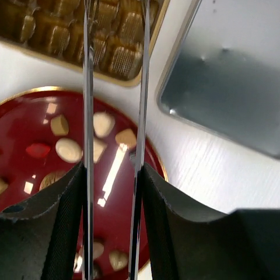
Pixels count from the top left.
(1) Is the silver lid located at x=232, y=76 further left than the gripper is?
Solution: no
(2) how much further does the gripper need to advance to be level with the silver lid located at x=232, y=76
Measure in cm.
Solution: That'd be 15.8 centimetres.
